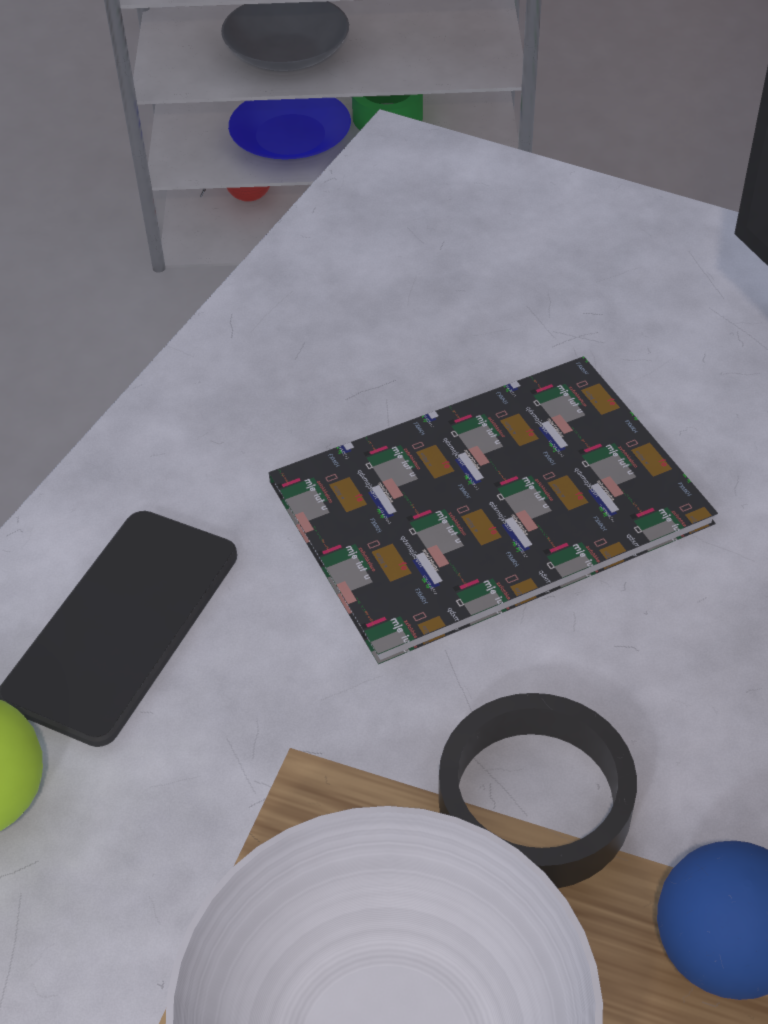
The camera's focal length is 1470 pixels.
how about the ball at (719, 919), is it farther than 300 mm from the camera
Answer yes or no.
Yes
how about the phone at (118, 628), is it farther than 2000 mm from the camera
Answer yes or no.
No
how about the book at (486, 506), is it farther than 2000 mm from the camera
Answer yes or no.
No
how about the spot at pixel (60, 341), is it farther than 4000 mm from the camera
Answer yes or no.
No
